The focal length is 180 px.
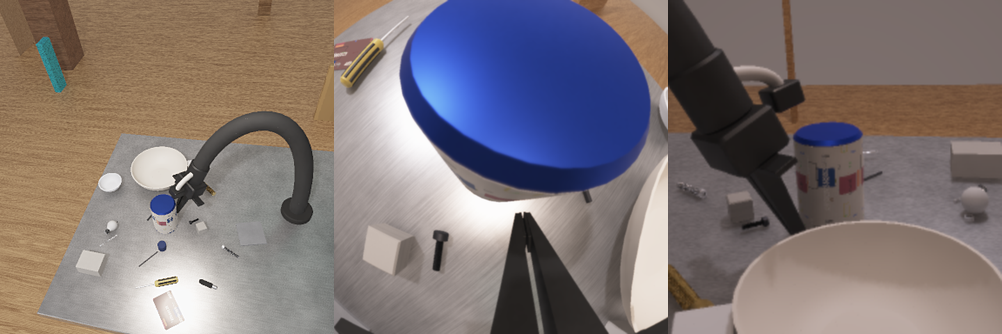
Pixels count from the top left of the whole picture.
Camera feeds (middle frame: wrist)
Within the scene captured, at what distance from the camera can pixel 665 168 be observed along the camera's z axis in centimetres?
13.1

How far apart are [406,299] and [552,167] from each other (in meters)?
0.160

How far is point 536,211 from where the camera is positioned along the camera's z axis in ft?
0.452

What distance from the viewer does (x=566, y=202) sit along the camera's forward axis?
5.58 inches

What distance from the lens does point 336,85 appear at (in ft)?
0.458

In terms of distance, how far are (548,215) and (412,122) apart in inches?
5.34

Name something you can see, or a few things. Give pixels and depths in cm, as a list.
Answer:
- cube [387, 248]: 9.5 cm
- can [525, 97]: 3.2 cm
- bolt [438, 248]: 11.6 cm
- screwdriver [365, 58]: 13.5 cm

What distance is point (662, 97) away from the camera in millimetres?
161

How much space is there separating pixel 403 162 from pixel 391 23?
0.669 ft

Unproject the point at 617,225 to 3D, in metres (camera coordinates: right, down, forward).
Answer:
(0.109, 0.055, 0.143)

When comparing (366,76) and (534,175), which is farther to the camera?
(366,76)

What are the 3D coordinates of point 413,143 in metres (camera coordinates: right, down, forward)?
(-0.071, -0.019, 0.138)

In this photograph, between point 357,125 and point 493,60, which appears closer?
point 493,60

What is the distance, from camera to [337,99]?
5.38 inches

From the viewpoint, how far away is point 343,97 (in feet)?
0.452

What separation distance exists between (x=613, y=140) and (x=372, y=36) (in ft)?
0.935

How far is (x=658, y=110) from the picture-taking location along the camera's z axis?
18.4 centimetres
